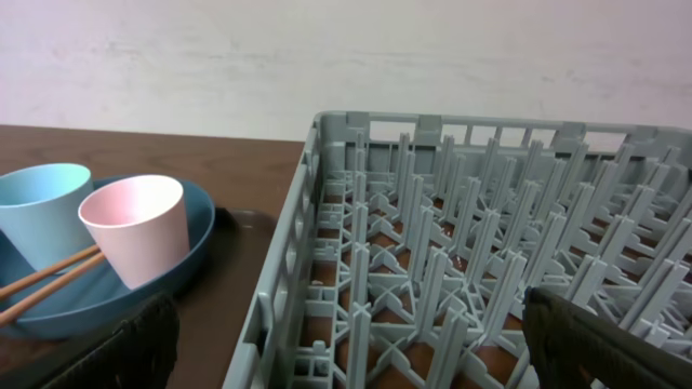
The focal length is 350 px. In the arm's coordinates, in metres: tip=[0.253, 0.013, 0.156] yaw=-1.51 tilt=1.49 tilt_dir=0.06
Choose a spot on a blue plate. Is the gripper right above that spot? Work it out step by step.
Blue plate: at (44, 320)
Where the gripper would land: below the image
Error right in the image ≈ -0.199 m
Error up in the image ≈ 0.094 m
Image right, in the arm's axes = (cos(yaw), sin(yaw)) = (cos(-1.51), sin(-1.51)) = (0.061, -0.998)
Image up, in the arm's axes = (-sin(yaw), cos(yaw)) = (0.998, 0.061)
Move = error right * image right + error up * image up = -0.199 * (0.061, -0.998) + 0.094 * (0.998, 0.061) = (0.082, 0.204) m
New position = tip + move = (0.253, 0.013) + (0.082, 0.204) = (0.335, 0.217) m
Distance to move = sqrt(0.082^2 + 0.204^2) = 0.220 m
Lined up (within 0.02 m)? 0.220 >= 0.02, so no
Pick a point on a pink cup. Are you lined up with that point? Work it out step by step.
Pink cup: at (135, 252)
Where the gripper would land: below the image
Error right in the image ≈ -0.160 m
Error up in the image ≈ 0.146 m
Image right, in the arm's axes = (cos(yaw), sin(yaw)) = (cos(-1.51), sin(-1.51)) = (0.061, -0.998)
Image up, in the arm's axes = (-sin(yaw), cos(yaw)) = (0.998, 0.061)
Move = error right * image right + error up * image up = -0.160 * (0.061, -0.998) + 0.146 * (0.998, 0.061) = (0.136, 0.169) m
New position = tip + move = (0.253, 0.013) + (0.136, 0.169) = (0.389, 0.182) m
Distance to move = sqrt(0.136^2 + 0.169^2) = 0.217 m
Lined up (within 0.02 m)? 0.217 >= 0.02, so no
